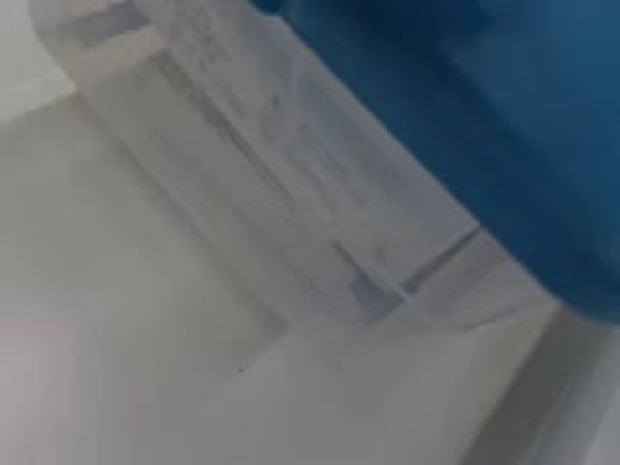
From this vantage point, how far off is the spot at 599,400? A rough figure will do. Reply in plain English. The distance from the camera to the spot at 599,400 is 326 mm.
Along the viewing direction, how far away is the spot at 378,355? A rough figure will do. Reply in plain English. The spot at 378,355 is at a depth of 327 mm.
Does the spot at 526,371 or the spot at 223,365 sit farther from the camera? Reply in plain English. Of the spot at 526,371 and the spot at 223,365, the camera is farther from the spot at 526,371.
